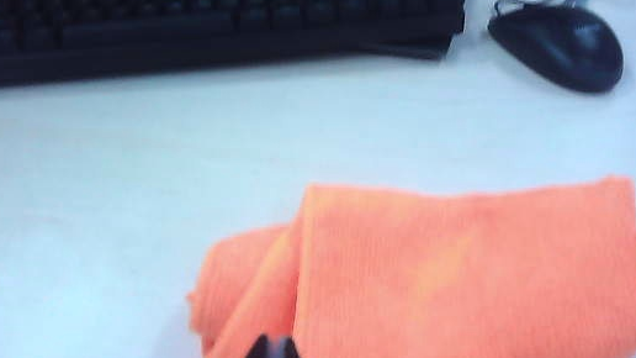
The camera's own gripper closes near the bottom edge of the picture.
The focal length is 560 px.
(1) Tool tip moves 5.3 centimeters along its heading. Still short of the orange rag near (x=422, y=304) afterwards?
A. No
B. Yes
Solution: B
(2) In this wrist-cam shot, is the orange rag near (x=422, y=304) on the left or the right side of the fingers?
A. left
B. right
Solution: B
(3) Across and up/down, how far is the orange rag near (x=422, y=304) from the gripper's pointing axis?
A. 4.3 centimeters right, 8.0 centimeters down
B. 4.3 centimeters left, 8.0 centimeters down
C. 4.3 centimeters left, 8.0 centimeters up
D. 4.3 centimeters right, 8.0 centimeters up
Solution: A
